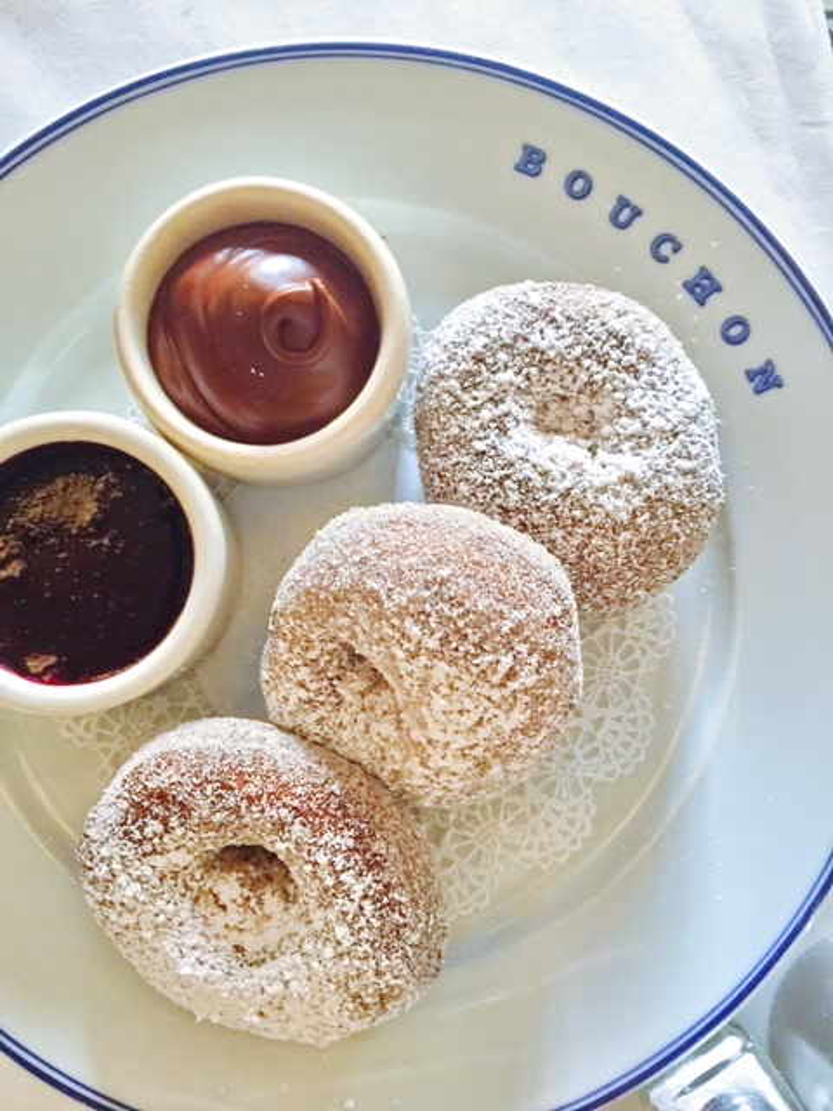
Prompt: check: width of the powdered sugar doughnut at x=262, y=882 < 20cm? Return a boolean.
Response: true

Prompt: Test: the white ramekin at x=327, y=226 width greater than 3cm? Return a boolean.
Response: true

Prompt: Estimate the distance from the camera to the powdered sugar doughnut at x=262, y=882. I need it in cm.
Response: ~39.2cm

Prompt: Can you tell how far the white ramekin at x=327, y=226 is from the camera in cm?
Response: ~40.0cm

